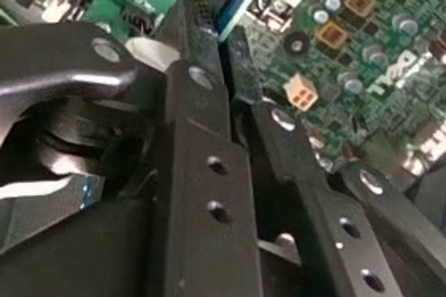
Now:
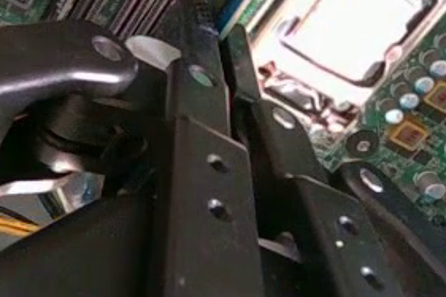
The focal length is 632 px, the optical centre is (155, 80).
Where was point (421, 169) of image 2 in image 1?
[344, 69]
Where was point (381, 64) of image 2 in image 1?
out of view
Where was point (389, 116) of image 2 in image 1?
[317, 16]
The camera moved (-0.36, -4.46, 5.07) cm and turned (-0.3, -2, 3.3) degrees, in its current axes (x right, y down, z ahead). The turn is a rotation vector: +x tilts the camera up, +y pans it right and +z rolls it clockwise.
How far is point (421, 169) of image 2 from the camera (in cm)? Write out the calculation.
In image 1: (344, 69)
Lens distortion: small
With the camera's turn undone = (344, 69) rotated by (0.3, 2, -3.3) degrees = (367, 54)
Parallax in y = 54 − 169 = -115 px
Pixels from centre = 54 − 80 = -26 px
Depth = (focal length × move down − pixels from centre × move ahead) / parallax = (632 × (-4.46) − (-26) × 5.07) / (-115) = (-2818.72 − (-131.82)) / (-115) = -2686.9 / (-115) = 23.4 cm
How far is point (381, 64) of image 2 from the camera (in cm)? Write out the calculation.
In image 1: out of view, so can't triangulate
Depth by eye ≈ 20.5 cm
